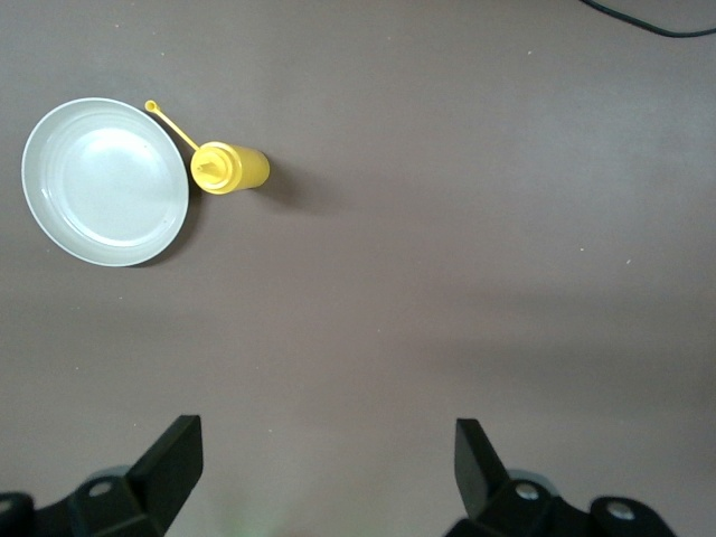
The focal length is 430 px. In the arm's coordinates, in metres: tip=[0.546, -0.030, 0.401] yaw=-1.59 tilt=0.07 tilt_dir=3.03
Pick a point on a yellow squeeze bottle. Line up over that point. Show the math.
Yellow squeeze bottle: at (228, 169)
Where the gripper would land: (351, 260)
Offset right in the picture ≈ -0.107 m
Offset up in the picture ≈ 0.108 m
Picture right, in the arm's axes = (cos(yaw), sin(yaw)) = (cos(-1.59), sin(-1.59)) = (-0.019, -1.000)
Picture up, in the arm's axes = (-sin(yaw), cos(yaw)) = (1.000, -0.019)
Move = offset right * picture right + offset up * picture up = -0.107 * (-0.019, -1.000) + 0.108 * (1.000, -0.019) = (0.110, 0.105) m
Goal = tip + move = (0.546, -0.030) + (0.110, 0.105) = (0.656, 0.075) m
Length of the move = sqrt(0.110^2 + 0.105^2) = 0.152 m
Lined up before moving (within 0.02 m)? 0.152 >= 0.02, so no
